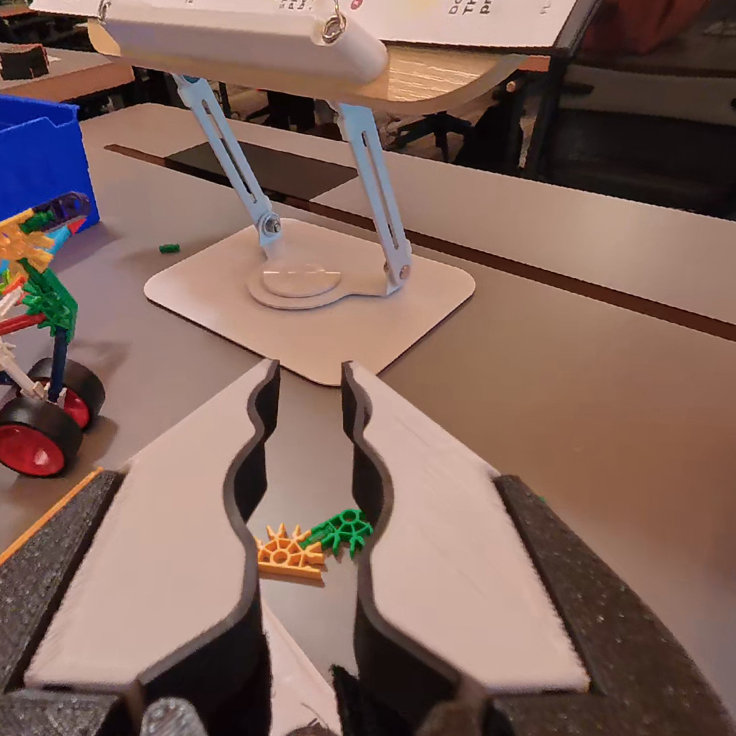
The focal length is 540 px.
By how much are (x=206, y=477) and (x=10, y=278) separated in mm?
247

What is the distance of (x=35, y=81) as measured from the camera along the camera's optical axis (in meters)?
0.784

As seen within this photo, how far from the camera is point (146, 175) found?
648 millimetres

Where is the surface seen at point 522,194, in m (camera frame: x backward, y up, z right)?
(-0.556, 0.162, 0.145)

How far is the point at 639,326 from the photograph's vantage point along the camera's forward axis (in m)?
0.375

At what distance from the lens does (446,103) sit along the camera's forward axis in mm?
237

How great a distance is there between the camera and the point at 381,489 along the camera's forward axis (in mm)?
97

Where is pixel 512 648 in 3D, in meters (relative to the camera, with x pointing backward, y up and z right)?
(-0.065, -0.035, 0.018)

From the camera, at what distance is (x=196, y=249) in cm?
49.0

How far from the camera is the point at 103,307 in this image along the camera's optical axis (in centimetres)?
41.5

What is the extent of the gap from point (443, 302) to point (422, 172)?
0.872ft

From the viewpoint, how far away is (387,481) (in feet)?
0.310

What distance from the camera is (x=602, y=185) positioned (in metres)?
1.372

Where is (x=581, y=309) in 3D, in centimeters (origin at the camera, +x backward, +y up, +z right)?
(-39.5, 3.7, 14.5)
